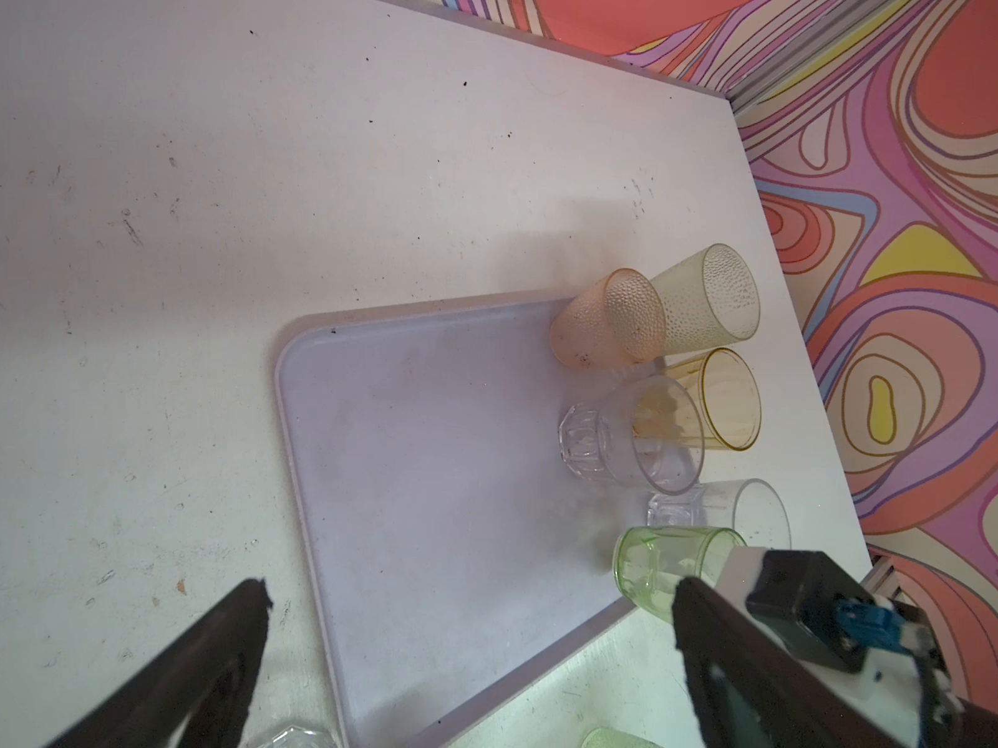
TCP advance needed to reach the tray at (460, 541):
16 cm
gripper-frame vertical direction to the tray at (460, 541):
down
